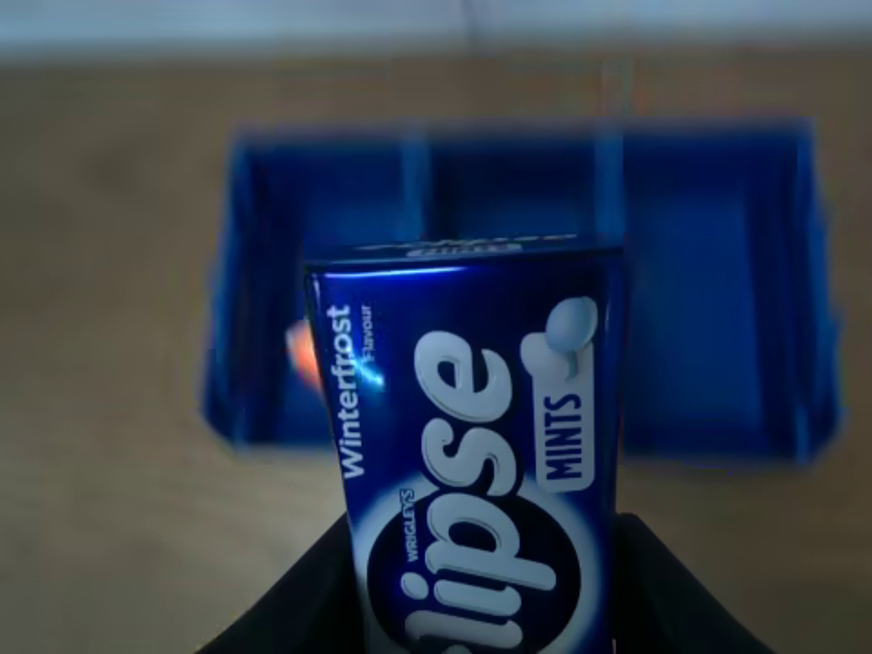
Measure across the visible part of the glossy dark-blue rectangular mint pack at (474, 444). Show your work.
Real span ≈ 3.0 cm
Edges: (335, 444), (616, 444)
Span in the image = 616 - 335 = 281 px
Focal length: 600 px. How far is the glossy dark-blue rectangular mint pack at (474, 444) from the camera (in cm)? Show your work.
Distance = focal length × real span / span in the image = 600 × 3.0 / 281 = 6.4 cm
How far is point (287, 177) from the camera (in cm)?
31.8
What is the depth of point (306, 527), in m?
0.34
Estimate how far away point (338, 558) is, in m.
0.07
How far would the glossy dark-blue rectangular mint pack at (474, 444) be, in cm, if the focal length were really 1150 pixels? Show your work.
Distance = focal length × real span / span in the image = 1150 × 3.0 / 281 = 12.3 cm
